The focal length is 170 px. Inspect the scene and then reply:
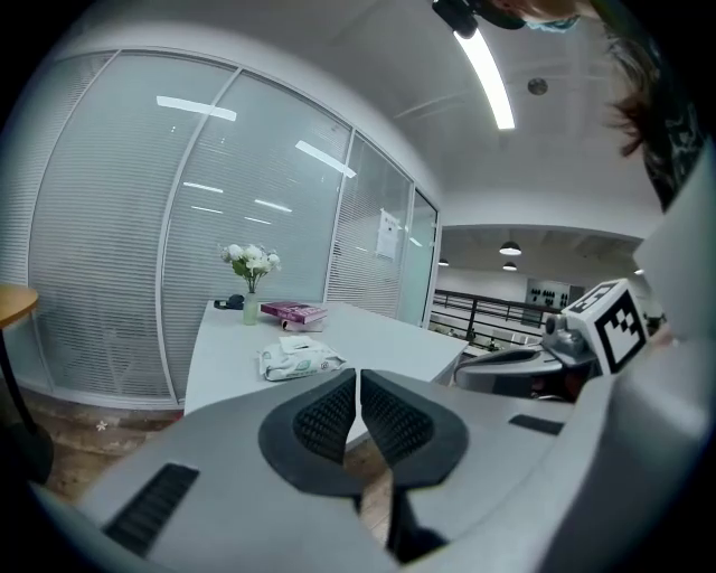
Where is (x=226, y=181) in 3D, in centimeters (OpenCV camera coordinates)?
(-76.4, -62.0, 75.1)

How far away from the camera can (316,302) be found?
1268 mm

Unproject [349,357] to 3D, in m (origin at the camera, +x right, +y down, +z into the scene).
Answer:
(-0.021, 0.209, 0.480)

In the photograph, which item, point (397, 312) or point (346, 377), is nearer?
point (346, 377)

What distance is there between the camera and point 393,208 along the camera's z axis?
1.807m

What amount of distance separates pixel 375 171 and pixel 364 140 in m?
0.344

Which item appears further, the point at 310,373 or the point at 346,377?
the point at 310,373

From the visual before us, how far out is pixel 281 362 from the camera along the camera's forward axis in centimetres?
32.4

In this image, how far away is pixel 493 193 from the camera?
2072mm

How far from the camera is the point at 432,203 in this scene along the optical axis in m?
2.451

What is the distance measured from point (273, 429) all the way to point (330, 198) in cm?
143.1

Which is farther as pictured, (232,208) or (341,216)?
(341,216)

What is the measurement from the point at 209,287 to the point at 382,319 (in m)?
1.050

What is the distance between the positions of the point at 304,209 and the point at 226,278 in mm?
694

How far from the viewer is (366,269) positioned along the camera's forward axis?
64.36 inches

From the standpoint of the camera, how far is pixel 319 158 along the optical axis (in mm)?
1116

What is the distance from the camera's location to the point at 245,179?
821 millimetres
